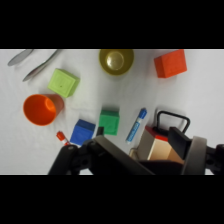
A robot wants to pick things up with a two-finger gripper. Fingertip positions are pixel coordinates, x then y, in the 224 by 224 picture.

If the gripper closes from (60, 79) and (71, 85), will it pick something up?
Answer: No

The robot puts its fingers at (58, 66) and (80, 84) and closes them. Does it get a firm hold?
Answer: Yes

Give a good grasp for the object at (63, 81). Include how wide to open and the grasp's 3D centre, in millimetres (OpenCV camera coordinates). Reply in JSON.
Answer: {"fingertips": [[51, 75], [79, 90]], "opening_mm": 86, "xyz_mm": [-130, -85, 337]}

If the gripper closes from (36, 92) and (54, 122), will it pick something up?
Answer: Yes

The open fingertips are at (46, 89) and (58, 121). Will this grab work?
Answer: Yes

